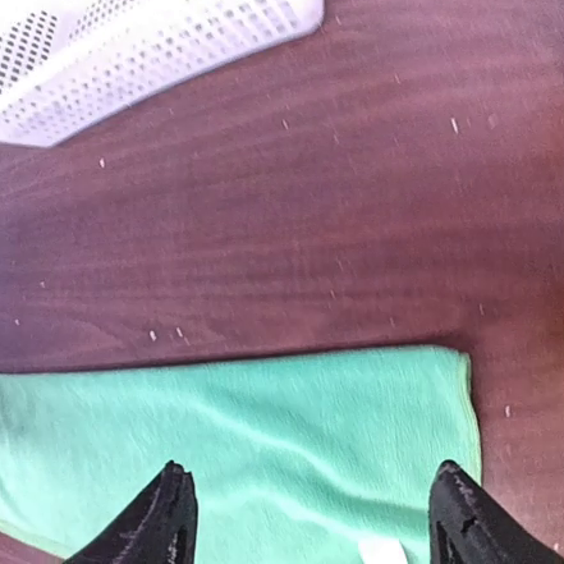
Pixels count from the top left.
1. Tell me: does a rightward step of the gripper take it away from the basket @ 136,21?
yes
2. In camera-relative terms, what left/right, up/down and forward/back movement carries the green towel @ 312,454 to the position of the basket @ 136,21? In mm, please.
left 96 millimetres, up 233 millimetres and back 14 millimetres
